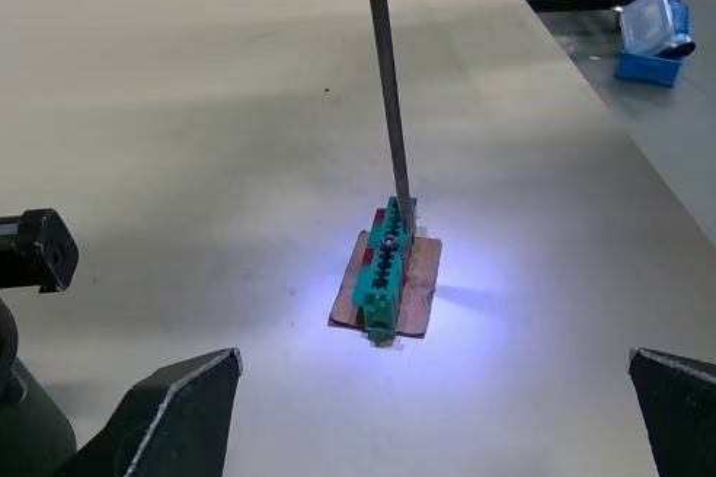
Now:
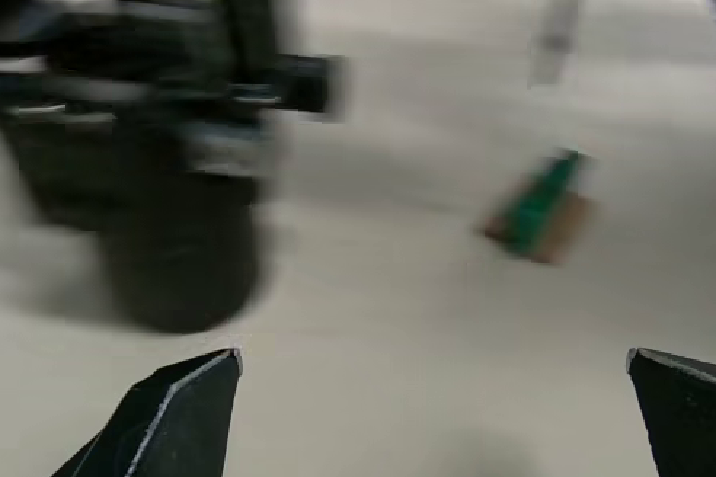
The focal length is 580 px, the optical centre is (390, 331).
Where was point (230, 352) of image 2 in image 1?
on the gripper
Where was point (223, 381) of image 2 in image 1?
on the gripper
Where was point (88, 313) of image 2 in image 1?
out of view
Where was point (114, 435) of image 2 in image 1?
on the gripper
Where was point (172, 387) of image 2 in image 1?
on the gripper
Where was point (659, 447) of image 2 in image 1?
on the gripper
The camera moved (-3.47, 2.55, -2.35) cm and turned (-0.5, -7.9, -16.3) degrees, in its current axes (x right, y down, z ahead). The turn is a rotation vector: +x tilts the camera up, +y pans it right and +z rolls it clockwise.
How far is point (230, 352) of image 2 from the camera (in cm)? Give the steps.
Same point in image 1: it moves with the camera, so can't triangulate
Depth by eye ~ 9.6 cm
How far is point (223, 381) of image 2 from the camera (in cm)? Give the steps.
Same point in image 1: it moves with the camera, so can't triangulate
Depth by eye ~ 9.2 cm
